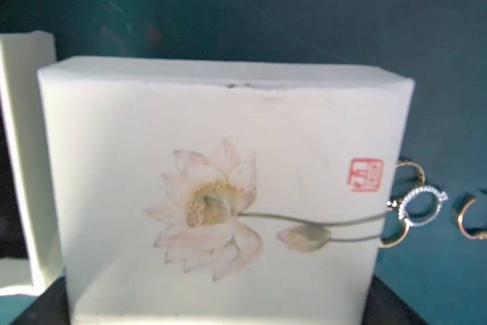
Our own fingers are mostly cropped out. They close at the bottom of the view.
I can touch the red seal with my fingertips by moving 3.8 centimetres right, 4.5 centimetres up and 0.0 centimetres forward.
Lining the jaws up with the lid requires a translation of 1.9 centimetres right and 5.7 centimetres up.
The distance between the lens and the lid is 7.2 centimetres.
